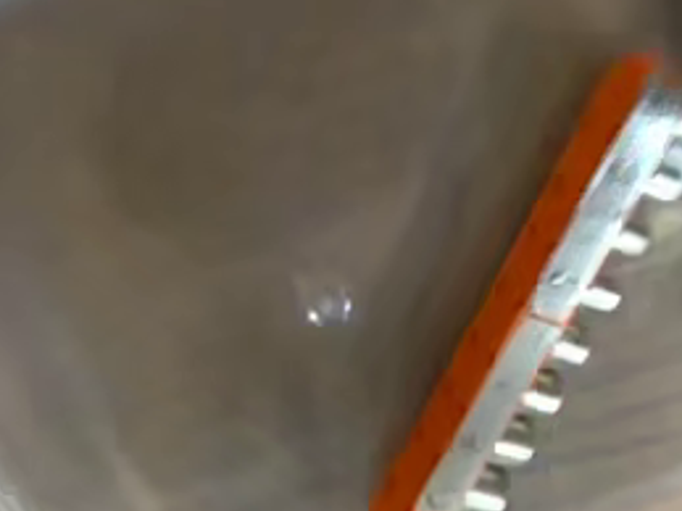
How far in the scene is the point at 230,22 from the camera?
171 mm

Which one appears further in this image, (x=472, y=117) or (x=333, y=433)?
(x=333, y=433)

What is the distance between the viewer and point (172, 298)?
0.189 metres

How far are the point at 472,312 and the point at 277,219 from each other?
4.9 centimetres

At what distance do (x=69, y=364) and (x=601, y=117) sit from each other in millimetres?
126

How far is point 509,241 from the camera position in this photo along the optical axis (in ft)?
0.619

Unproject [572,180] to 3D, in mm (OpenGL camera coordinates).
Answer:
(47, 15, -176)

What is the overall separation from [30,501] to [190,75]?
0.109 m

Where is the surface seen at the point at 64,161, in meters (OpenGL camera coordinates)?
(-0.056, 0.019, -0.178)

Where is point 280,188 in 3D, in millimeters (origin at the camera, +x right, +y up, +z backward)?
(-12, 14, -182)

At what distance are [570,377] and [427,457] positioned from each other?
0.040m

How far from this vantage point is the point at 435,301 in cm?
19.2

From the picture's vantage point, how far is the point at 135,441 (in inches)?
7.85

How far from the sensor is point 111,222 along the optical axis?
7.19 inches

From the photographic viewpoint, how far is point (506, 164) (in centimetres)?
18.3

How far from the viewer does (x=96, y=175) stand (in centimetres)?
17.9

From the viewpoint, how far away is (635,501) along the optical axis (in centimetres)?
21.4

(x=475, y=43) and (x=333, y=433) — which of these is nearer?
(x=475, y=43)

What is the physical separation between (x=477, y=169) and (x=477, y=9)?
0.032 metres

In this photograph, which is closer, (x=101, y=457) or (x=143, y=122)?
(x=143, y=122)

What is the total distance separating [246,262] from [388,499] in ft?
0.217
